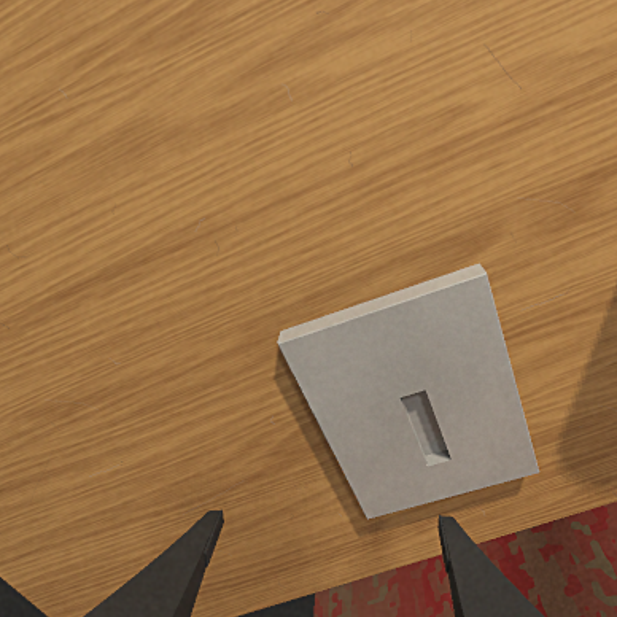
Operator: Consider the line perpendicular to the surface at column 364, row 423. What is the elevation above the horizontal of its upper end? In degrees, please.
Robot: 90
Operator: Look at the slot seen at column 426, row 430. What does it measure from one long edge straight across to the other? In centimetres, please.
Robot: 1.2
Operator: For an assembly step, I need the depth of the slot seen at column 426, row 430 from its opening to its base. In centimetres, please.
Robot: 0.7
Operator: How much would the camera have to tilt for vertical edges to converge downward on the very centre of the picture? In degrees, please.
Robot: 26
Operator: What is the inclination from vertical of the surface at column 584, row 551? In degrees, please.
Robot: 0
